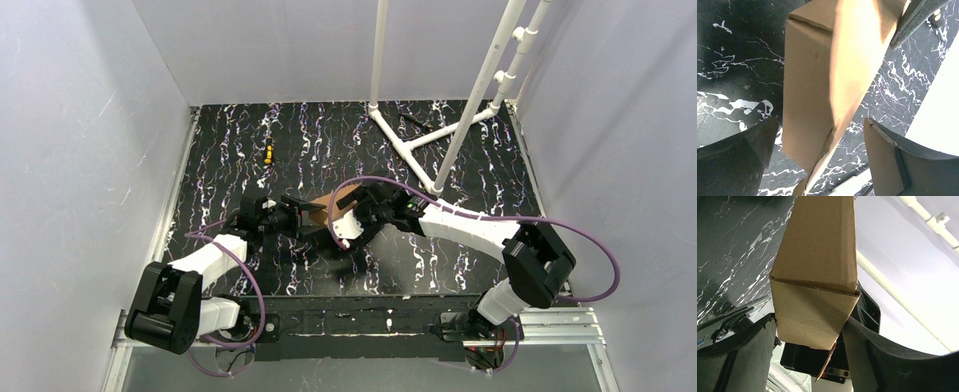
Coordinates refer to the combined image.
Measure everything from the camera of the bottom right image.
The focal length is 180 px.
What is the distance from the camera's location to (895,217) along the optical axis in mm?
787

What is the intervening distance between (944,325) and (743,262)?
90.8 cm

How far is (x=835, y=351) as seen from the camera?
244mm

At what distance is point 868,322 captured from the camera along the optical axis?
0.750 ft

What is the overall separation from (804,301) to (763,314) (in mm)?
780

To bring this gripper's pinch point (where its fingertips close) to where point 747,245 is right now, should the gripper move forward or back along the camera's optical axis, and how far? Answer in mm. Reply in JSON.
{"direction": "forward", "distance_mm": 72}

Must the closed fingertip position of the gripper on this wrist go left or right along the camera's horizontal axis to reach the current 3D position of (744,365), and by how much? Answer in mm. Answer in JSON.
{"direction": "left", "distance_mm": 21}

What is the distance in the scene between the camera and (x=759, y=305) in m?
0.690

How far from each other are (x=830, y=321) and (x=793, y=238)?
0.197 feet

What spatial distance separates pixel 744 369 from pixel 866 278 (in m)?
0.766

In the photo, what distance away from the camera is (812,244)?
10.2 centimetres

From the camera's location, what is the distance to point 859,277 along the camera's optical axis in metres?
0.803

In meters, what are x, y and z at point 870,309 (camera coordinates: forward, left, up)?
(0.242, -0.055, -0.021)

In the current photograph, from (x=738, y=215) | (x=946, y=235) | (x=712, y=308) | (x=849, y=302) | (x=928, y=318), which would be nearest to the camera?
(x=849, y=302)

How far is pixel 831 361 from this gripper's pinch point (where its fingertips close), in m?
0.116

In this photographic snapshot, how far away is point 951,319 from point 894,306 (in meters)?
0.267

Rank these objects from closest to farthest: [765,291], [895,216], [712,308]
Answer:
[712,308] → [765,291] → [895,216]

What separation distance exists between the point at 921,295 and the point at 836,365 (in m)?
0.723

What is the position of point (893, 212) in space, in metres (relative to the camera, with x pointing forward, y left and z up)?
(0.785, -0.279, 0.351)

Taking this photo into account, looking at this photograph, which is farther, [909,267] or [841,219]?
[909,267]

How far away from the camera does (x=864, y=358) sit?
9.0 cm

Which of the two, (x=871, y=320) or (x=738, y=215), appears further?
(x=871, y=320)

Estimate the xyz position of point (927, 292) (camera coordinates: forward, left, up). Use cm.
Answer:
(82.7, -44.1, 0.6)

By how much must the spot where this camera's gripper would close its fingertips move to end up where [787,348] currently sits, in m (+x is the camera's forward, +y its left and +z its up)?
(0.091, 0.040, -0.056)

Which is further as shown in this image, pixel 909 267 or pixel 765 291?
pixel 909 267

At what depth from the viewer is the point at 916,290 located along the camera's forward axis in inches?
32.43

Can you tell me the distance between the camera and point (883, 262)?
80.3cm
